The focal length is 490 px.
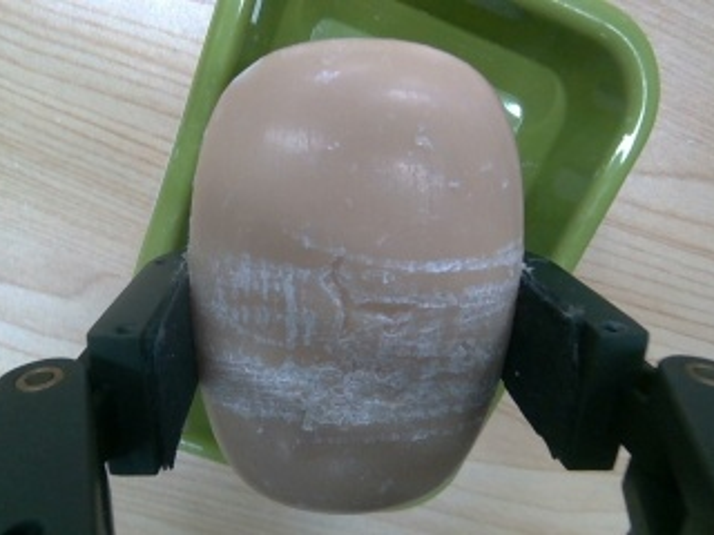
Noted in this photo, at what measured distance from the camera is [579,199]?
10.5 centimetres

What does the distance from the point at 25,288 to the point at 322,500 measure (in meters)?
0.116

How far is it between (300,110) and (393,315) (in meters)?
0.032

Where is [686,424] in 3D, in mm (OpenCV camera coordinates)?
(39, 19, 60)

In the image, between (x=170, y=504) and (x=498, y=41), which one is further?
(x=170, y=504)

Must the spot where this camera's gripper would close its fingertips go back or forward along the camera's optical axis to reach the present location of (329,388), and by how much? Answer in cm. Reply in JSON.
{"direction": "back", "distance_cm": 3.7}

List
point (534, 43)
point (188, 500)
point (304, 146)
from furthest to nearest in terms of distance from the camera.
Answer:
point (188, 500), point (534, 43), point (304, 146)

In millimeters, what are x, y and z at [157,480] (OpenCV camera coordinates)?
(-70, 74, 163)

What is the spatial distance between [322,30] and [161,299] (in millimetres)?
87

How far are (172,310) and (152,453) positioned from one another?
2.1 centimetres

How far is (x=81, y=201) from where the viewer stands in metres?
0.133

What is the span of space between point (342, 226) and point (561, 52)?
0.072m

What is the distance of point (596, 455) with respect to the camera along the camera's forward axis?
3.00 inches

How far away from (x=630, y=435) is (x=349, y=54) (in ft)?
0.221

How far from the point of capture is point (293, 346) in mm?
74

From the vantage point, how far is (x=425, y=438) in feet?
0.268

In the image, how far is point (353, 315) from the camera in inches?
2.83

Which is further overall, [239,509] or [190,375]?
[239,509]

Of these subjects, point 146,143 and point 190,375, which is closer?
point 190,375

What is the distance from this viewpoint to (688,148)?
0.142 meters

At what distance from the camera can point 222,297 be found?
75mm

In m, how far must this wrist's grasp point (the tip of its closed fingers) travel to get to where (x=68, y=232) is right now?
0.089

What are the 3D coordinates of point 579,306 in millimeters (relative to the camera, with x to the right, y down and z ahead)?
(33, 6, 76)

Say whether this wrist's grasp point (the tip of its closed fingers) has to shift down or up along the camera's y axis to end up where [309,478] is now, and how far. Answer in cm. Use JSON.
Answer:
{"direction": "down", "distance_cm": 2.9}

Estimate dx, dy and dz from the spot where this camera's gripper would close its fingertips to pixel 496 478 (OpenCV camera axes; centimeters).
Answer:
(4.8, 6.6, 5.7)

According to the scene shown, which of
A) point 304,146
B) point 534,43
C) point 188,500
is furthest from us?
point 188,500

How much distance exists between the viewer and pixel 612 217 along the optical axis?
0.146 m
